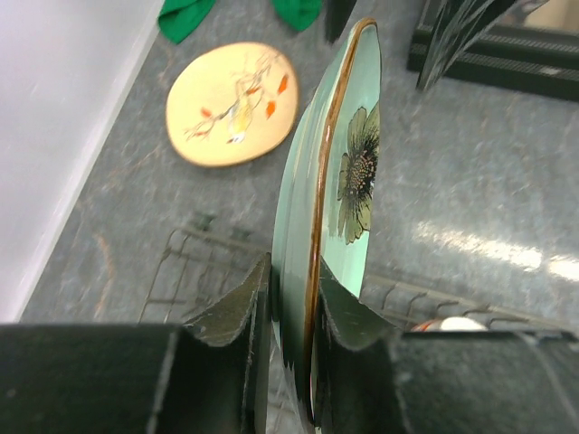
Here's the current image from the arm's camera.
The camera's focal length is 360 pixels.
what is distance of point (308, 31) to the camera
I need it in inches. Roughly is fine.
21

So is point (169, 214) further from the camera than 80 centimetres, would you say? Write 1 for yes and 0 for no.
0

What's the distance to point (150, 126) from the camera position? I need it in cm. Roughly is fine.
55

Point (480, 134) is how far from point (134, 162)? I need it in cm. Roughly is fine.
49

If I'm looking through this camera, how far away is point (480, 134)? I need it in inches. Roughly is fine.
18

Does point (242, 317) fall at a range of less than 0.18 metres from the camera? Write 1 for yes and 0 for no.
1

